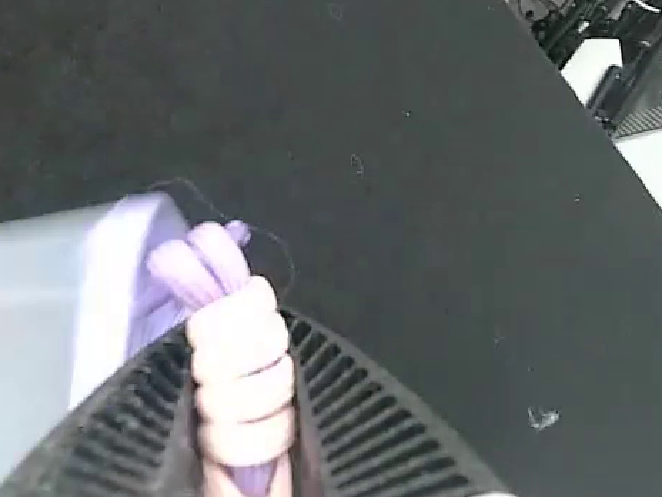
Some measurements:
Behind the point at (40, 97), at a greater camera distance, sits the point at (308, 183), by 55 mm.
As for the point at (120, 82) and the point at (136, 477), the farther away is the point at (120, 82).
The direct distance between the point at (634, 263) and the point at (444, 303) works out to 154 mm.
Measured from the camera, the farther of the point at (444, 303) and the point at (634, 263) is the point at (634, 263).
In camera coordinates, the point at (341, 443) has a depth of 100 mm.
